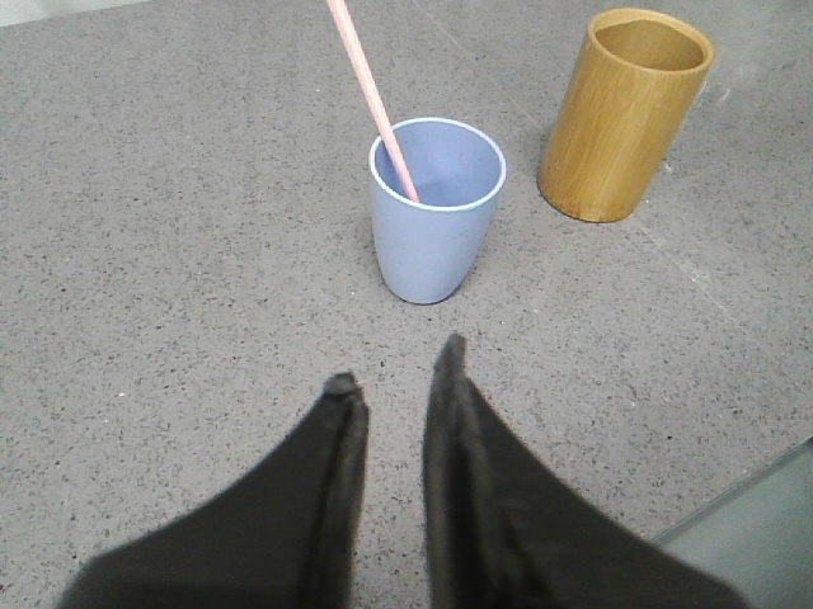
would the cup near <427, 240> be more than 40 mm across yes
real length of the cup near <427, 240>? 116 mm
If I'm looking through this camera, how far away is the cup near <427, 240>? 353 mm
